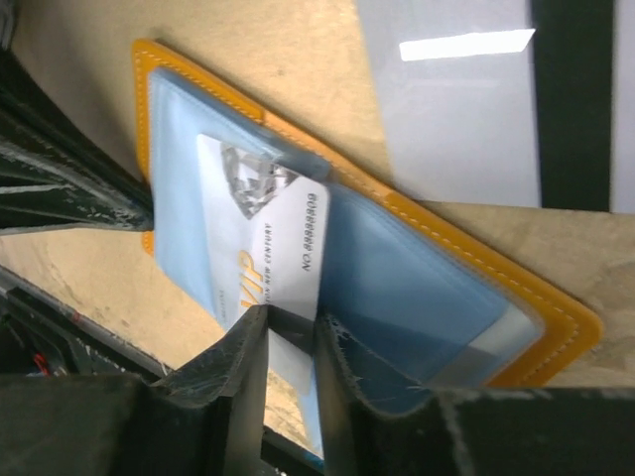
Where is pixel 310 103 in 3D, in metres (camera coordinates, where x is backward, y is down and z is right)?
(-0.122, -0.038, -0.002)

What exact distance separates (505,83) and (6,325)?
1.573ft

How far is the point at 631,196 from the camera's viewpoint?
0.082 m

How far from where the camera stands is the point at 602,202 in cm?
8.6

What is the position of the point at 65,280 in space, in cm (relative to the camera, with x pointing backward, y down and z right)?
(-31.0, 3.1, -18.8)

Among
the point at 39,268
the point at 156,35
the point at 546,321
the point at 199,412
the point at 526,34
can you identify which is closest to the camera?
the point at 199,412

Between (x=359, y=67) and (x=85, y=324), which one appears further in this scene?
(x=85, y=324)

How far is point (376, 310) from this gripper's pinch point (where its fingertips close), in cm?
3.6

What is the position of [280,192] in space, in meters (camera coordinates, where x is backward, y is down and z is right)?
(-0.121, -0.013, -0.011)

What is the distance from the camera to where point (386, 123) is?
0.353 feet

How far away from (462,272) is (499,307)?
0.46 inches

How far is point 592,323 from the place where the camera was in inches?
3.91

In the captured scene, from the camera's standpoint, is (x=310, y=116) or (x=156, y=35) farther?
(x=156, y=35)

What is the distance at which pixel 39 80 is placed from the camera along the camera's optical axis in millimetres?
207

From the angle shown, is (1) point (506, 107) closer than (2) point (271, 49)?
Yes

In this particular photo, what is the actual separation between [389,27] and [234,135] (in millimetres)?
54

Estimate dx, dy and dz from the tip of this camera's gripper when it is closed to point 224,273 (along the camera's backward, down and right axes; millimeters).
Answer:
(-8, -15, -25)

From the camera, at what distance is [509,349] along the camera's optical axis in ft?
0.344

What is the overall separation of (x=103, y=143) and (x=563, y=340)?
0.195 metres

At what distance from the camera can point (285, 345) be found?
0.148 m

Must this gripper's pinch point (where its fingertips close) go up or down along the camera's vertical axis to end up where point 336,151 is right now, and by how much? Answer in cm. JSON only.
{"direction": "up", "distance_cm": 5.3}

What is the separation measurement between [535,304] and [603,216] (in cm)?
2.5

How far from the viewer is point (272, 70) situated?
0.124 metres

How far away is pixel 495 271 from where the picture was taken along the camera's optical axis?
0.106 metres

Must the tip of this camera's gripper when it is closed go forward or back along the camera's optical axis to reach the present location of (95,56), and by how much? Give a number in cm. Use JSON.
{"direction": "forward", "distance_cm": 2.4}

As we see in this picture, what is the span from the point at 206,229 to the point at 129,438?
12.5cm

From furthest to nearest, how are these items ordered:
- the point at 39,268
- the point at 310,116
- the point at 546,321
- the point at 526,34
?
the point at 39,268 → the point at 310,116 → the point at 546,321 → the point at 526,34
